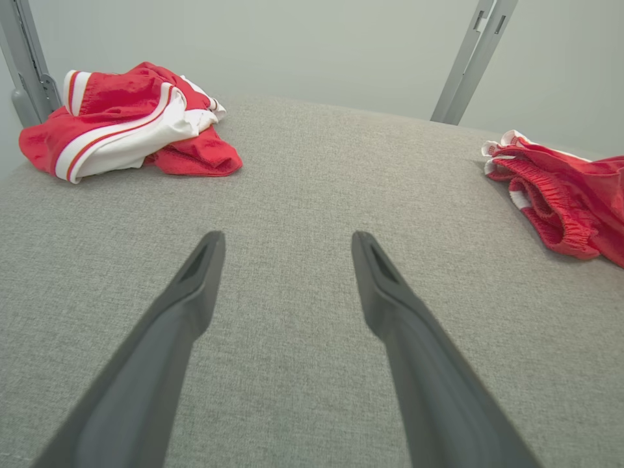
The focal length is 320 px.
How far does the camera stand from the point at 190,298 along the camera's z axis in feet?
0.25

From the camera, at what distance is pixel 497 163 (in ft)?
1.13

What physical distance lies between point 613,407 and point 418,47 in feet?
2.33

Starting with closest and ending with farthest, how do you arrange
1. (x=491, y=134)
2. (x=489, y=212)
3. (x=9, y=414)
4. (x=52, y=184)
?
(x=9, y=414)
(x=52, y=184)
(x=489, y=212)
(x=491, y=134)

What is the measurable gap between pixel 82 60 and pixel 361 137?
29.81 inches

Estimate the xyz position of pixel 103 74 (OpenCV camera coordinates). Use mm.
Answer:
(-175, -135, 243)

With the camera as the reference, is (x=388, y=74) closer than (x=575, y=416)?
No

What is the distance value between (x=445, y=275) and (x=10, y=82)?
2.935ft

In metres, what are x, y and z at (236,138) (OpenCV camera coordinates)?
(-0.083, -0.107, 0.342)

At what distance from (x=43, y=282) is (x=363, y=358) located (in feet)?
0.69

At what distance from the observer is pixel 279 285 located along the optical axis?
21.8 cm

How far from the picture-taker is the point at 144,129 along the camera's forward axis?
0.25m

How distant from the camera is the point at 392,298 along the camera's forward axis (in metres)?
0.08

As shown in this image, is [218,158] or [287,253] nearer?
[287,253]

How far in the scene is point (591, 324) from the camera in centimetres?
24.3

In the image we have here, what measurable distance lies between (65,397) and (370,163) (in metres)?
0.31

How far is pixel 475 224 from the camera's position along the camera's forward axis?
0.969 ft

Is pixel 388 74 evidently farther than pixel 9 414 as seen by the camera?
Yes

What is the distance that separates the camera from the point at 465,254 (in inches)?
10.52

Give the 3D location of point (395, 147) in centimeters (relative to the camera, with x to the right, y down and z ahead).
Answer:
(9.8, -10.2, 38.0)

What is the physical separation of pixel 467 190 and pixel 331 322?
0.706ft

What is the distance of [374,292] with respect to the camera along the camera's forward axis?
0.273 feet

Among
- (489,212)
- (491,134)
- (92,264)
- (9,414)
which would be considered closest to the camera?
(9,414)
